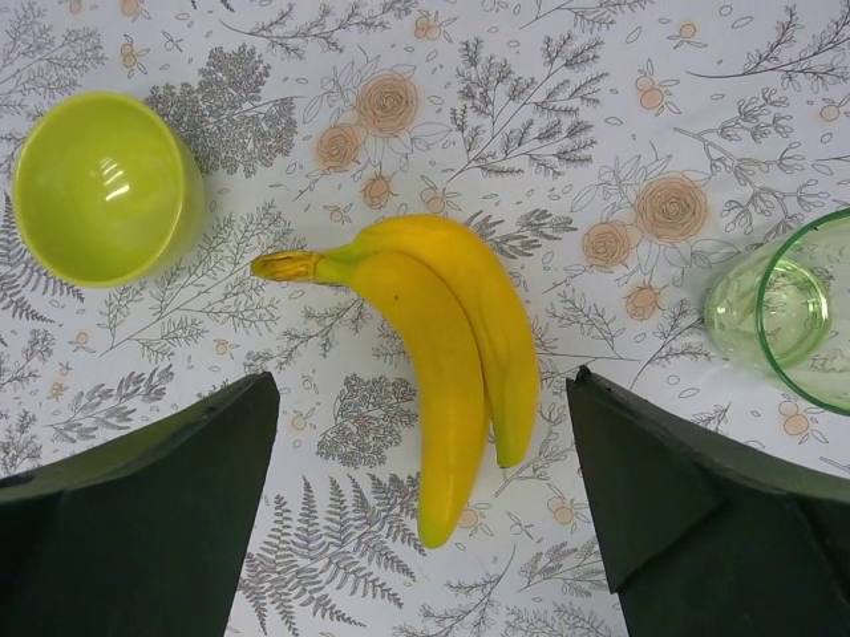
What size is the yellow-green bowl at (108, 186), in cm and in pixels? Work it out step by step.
Physical size ≈ 11.3 cm
Opposite edges: (45, 115), (160, 268)
Size in the image = √((160 - 45)² + (268 - 115)²) = 191 px
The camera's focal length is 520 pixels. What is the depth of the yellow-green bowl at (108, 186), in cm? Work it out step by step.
Depth = focal length × physical size / size in the image = 520 × 11.3 / 191 = 30.8 cm
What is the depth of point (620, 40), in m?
0.298
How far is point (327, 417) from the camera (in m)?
0.328
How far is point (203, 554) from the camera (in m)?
0.104
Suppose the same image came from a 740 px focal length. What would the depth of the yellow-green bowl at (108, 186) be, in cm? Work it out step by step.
Depth = focal length × physical size / size in the image = 740 × 11.3 / 191 = 43.8 cm
